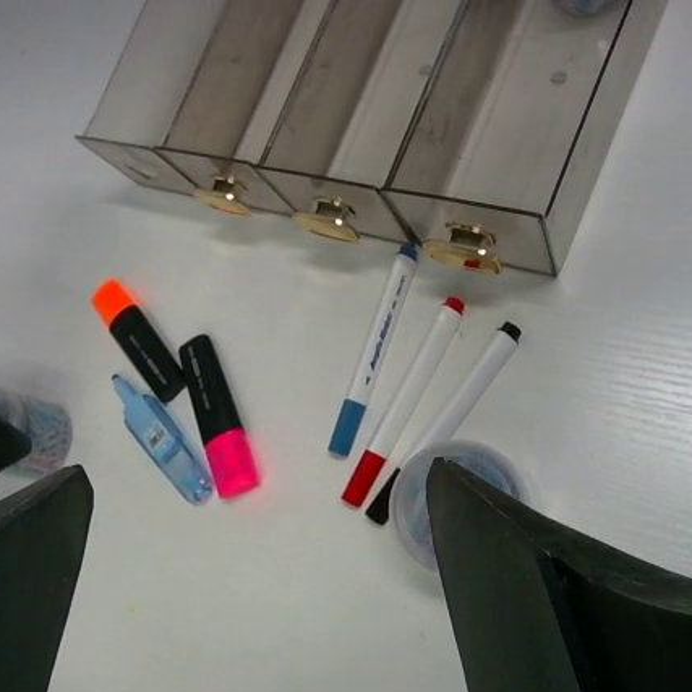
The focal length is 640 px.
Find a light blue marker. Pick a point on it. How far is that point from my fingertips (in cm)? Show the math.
Where the fingertips would meet: at (257, 476), depth: about 14.9 cm
Light blue marker: at (354, 405), depth: about 34.8 cm
Forward = object depth - fingertip depth = 34.8 - 14.9 = 19.9 cm
Right of the fingertips: about 4.5 cm
Down from the fingertips: about -1.3 cm
Distance = sqrt(forward^2 + right^2 + down^2) = sqrt(19.9^2 + 4.5^2 + (-1.3)^2) = 20.4 cm
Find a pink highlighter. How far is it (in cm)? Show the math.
Position in the image: (229, 452)
Opposite edges: (197, 422), (237, 410)
Size in pixels = sqrt((237 - 197)^2 + (422 - 410)^2) = 42 px
Actual size: about 2.6 cm
Depth = focal length * actual size / size in pixels = 640 * 2.6 / 42 = 39.6 cm
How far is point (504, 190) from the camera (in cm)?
34.2
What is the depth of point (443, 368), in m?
0.34
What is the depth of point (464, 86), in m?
0.37
